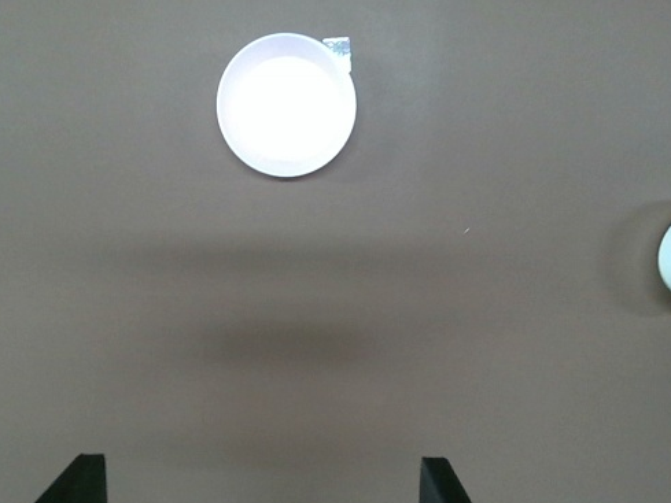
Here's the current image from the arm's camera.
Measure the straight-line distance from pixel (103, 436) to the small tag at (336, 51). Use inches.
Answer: Approx. 18.1 inches.
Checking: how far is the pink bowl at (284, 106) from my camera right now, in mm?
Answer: Approx. 489 millimetres.
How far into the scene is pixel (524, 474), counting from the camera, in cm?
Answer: Approx. 58.9 centimetres.
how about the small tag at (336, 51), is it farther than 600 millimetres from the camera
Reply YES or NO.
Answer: NO.
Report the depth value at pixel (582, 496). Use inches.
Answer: Approx. 23.6 inches.
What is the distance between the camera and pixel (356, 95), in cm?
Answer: Approx. 49.4 centimetres.
